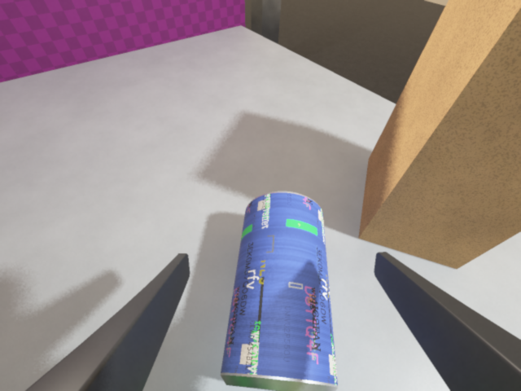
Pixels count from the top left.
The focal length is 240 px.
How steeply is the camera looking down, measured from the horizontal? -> 52 deg
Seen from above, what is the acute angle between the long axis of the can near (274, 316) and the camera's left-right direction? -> 85 deg
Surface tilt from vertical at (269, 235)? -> 70 deg
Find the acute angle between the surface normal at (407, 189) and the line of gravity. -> 90 deg
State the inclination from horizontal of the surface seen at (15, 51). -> 90 deg
